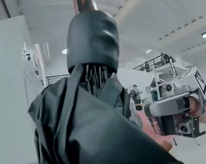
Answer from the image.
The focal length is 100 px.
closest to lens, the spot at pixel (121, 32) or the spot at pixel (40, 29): spot at pixel (40, 29)
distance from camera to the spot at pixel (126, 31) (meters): 2.60
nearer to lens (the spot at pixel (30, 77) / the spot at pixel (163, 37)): spot at pixel (30, 77)
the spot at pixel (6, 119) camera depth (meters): 0.31
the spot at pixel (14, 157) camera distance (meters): 0.26
